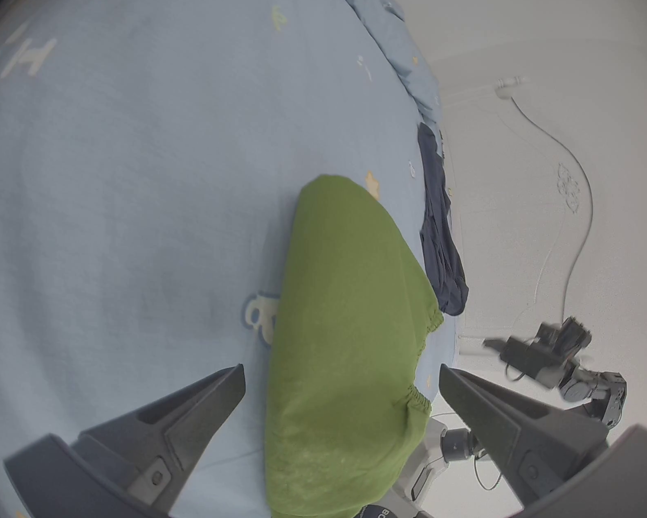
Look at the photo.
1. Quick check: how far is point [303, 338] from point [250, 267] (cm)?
Approximately 5.2 cm.
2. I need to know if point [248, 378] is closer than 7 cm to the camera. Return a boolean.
False
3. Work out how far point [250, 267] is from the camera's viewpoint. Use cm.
12.3 cm.
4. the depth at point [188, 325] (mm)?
The camera is 92 mm from point [188, 325].
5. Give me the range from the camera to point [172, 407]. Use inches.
1.9 in.
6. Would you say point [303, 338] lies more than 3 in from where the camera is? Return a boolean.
True
